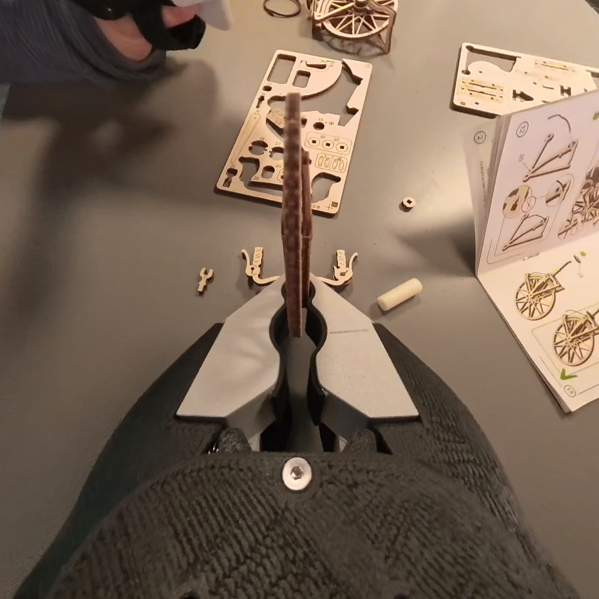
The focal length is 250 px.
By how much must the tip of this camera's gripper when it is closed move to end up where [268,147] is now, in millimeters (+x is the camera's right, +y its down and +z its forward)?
(-24, -105, 42)

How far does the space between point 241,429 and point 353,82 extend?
28.6 cm

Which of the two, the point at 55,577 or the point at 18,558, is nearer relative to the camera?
the point at 55,577

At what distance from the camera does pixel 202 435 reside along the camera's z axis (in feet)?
0.198

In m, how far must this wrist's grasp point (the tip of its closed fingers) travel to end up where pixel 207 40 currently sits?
0.265

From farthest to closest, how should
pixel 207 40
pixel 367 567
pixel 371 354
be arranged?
pixel 207 40
pixel 371 354
pixel 367 567

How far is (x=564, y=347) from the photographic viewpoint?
5.94 inches

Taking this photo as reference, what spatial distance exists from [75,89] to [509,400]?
1.309 ft

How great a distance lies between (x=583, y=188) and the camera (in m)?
0.150

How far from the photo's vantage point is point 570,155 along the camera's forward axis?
0.447 feet

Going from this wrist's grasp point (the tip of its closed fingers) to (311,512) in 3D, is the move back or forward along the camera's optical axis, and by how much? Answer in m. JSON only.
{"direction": "back", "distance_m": 0.108}

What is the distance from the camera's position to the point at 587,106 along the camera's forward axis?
124 mm

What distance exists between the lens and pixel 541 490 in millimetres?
128

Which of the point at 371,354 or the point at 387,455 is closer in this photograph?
the point at 387,455

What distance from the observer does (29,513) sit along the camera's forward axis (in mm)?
121

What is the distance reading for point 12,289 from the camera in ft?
0.516

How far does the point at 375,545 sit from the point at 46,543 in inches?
6.61

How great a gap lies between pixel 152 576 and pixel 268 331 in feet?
0.208

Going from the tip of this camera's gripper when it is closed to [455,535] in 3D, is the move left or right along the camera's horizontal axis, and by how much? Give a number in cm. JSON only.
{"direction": "right", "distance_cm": 2.7}

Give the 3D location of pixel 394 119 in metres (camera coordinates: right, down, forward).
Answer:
(0.080, -0.151, 0.211)

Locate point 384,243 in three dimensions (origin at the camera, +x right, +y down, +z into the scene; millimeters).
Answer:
(58, -39, 173)

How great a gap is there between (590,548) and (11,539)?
0.274 meters

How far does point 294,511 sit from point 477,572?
2.9cm

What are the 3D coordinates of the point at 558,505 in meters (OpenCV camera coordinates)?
(0.130, 0.103, 0.126)

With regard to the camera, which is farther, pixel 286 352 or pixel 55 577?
pixel 286 352

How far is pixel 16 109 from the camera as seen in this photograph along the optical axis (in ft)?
0.681

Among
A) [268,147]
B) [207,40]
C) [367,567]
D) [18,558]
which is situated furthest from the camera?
[207,40]
